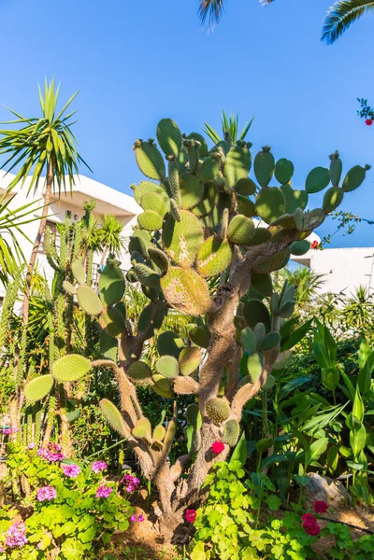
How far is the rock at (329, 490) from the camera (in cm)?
351.2
